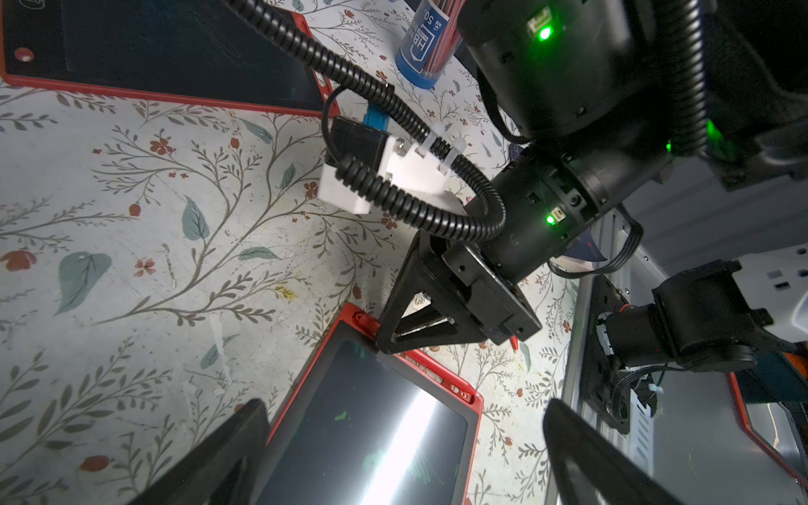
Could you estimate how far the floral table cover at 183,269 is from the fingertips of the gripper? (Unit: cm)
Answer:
16.7 centimeters
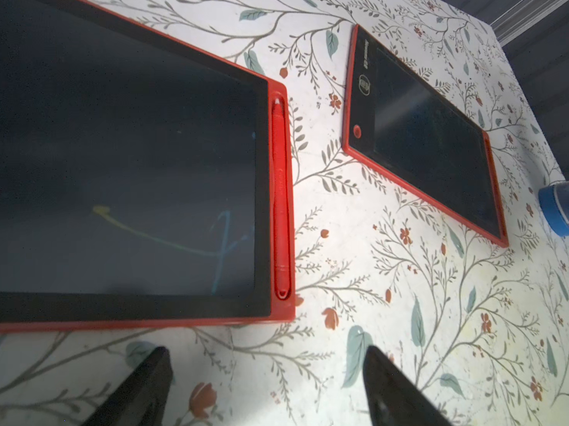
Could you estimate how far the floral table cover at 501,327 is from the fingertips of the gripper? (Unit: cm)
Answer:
25.0 centimeters
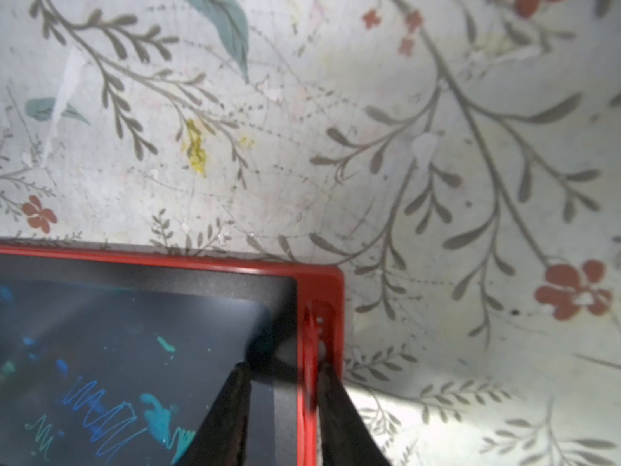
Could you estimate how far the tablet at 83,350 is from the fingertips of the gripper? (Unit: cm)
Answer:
8.8 centimeters
